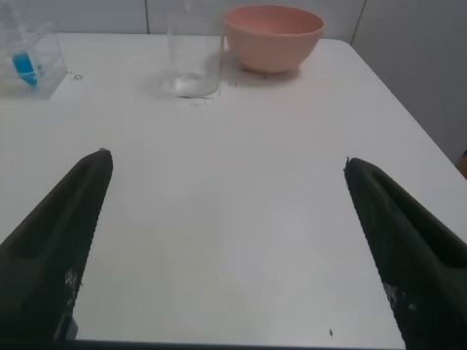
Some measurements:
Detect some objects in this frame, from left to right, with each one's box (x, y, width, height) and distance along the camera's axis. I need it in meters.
- clear glass cup: [167, 0, 57, 97]; 0.382 m
- pink bowl: [225, 5, 100, 68]; 0.423 m

